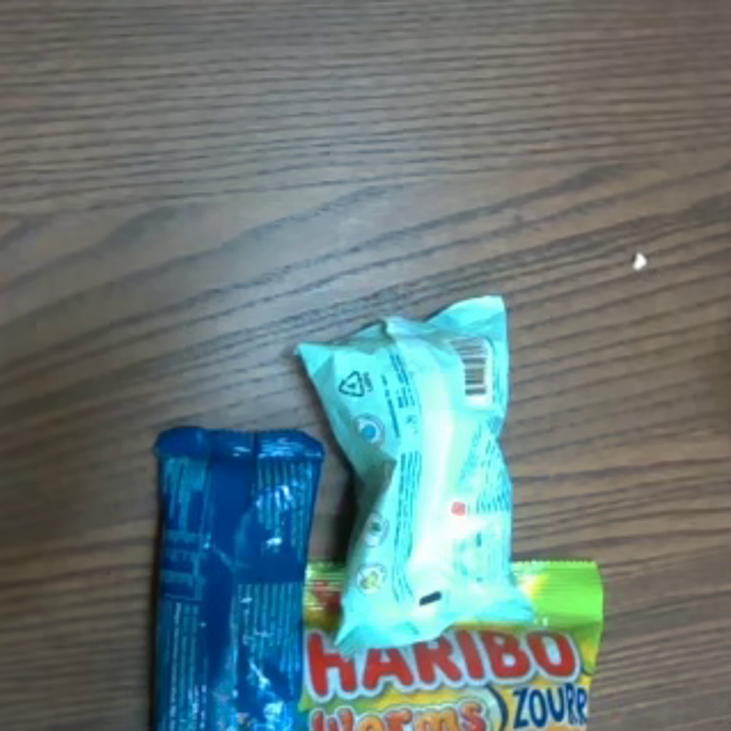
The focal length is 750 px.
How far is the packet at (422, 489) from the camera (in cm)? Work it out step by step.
Real span ≈ 12.0 cm
Opposite edges: (400, 320), (442, 631)
Span in pixels = sqrt((442 - 400)^2 + (631 - 320)^2) = 314 px
Distance from the camera = focal length * real span / span in pixels = 750 * 12.0 / 314 = 28.7 cm
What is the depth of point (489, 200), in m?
0.306
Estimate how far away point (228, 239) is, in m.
0.289
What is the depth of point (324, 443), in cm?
29.9
